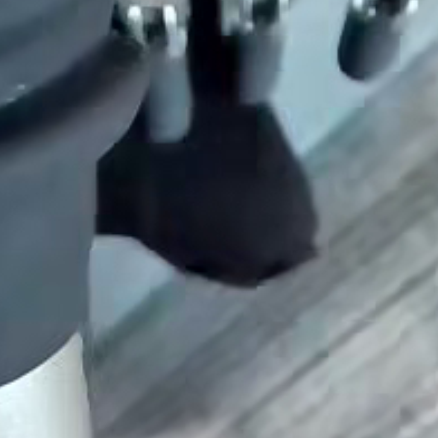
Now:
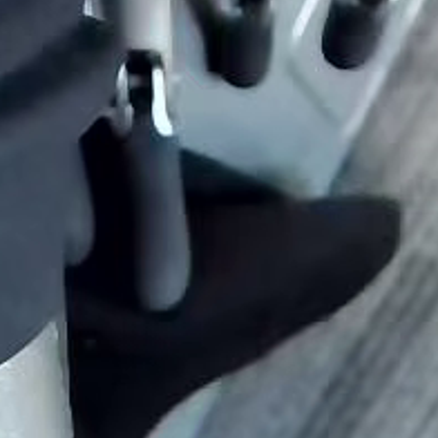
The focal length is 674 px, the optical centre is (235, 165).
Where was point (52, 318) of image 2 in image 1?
on the gripper
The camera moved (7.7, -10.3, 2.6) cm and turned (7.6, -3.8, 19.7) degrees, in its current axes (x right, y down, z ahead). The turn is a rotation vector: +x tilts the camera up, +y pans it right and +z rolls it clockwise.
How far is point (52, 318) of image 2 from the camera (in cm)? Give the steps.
In image 1: it moves with the camera, so can't triangulate
Depth by eye ≈ 6.7 cm
